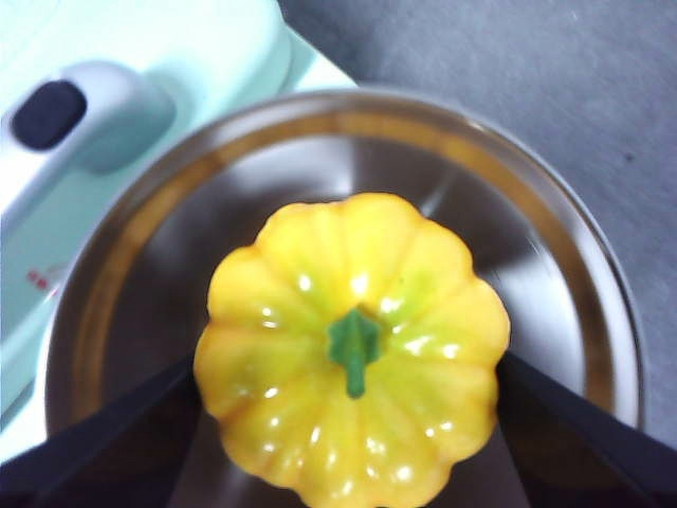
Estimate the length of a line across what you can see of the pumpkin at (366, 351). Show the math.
Real span ≈ 6.9 cm
Endpoints: (207, 327), (494, 372)
Apparent span = √((494 - 207)² + (372 - 327)²) = 291 px
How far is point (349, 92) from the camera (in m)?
0.131
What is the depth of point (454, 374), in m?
0.110
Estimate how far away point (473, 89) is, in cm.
27.2
